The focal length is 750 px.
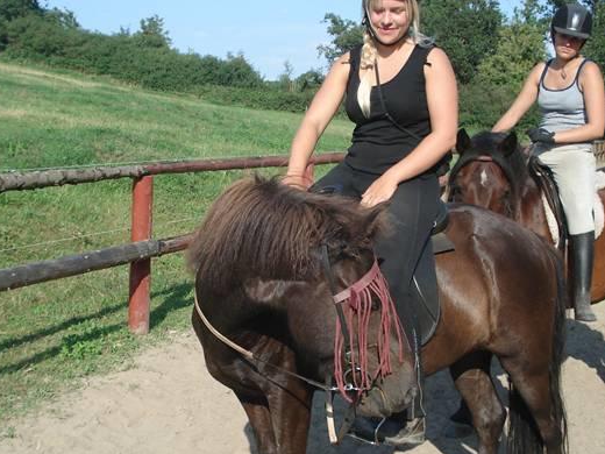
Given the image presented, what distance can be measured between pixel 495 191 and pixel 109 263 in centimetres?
284

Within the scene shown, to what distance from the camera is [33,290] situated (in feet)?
22.4

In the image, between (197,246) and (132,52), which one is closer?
(197,246)

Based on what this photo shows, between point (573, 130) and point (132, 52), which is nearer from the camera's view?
point (573, 130)

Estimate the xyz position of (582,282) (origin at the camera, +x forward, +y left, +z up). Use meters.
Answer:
(5.05, -1.84, -0.37)

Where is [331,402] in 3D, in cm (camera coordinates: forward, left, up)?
(279, -11, -65)

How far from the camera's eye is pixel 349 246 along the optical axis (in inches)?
98.9

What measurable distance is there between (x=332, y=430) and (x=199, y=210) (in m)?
8.30

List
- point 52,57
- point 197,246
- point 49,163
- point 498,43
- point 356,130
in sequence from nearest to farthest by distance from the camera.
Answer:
point 197,246 → point 356,130 → point 49,163 → point 52,57 → point 498,43

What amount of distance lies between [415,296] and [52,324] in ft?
13.0

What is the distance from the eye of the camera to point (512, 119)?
18.2 ft

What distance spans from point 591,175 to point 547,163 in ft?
0.95

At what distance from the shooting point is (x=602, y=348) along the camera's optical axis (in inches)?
282

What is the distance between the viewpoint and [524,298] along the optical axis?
3671mm

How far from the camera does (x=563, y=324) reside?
3.94 meters

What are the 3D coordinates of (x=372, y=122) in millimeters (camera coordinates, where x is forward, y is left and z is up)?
(3286, -304, 452)

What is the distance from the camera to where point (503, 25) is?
252ft

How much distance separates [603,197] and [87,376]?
393 centimetres

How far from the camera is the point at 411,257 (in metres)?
3.08

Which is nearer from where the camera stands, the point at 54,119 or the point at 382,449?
the point at 382,449

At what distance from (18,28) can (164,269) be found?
46.5 meters

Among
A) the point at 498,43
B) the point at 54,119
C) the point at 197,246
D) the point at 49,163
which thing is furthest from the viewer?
the point at 498,43

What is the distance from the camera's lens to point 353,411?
2711 mm
